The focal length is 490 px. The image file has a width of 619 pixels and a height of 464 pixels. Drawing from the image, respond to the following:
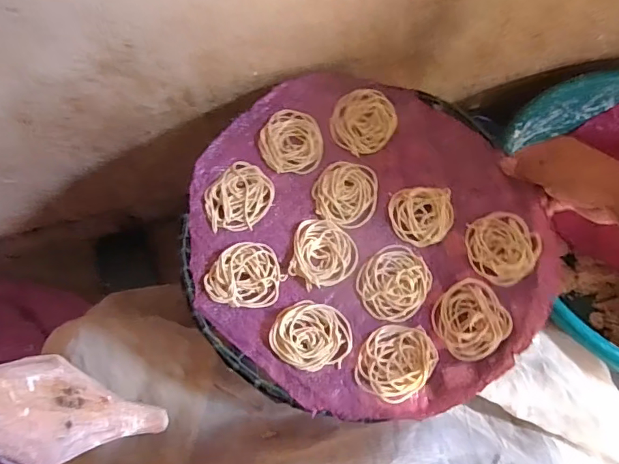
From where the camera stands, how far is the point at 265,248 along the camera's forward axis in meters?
0.489

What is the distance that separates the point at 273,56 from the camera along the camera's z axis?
54.0 centimetres

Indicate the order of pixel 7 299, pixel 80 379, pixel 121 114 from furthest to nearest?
pixel 7 299 → pixel 121 114 → pixel 80 379

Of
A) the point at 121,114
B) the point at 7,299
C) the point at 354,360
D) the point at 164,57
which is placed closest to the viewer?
the point at 354,360

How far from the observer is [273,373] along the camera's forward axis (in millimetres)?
441

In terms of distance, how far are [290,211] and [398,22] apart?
0.813 ft

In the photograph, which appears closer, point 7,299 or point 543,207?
point 543,207

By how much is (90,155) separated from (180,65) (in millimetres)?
167

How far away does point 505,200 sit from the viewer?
51.7 cm

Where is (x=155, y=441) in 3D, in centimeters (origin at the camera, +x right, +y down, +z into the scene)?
(-14.7, 19.8, 46.8)

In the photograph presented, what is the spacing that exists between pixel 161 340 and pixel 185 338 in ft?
0.081

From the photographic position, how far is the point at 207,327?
456 millimetres

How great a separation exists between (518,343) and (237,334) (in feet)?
0.858

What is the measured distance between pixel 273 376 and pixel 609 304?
568 mm

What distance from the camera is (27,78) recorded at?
0.466 m

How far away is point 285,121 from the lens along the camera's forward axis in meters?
0.541

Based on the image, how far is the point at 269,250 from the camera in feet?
1.602

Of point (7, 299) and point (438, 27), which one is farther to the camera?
point (7, 299)

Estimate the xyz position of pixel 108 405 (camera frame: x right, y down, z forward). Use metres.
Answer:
(-0.152, 0.132, 0.373)

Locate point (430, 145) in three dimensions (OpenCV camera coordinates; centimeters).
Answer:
(13.3, -9.6, 54.1)

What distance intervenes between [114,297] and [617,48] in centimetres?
80.5

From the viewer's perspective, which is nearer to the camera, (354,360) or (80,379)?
(80,379)

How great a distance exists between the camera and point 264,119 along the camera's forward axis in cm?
54.0
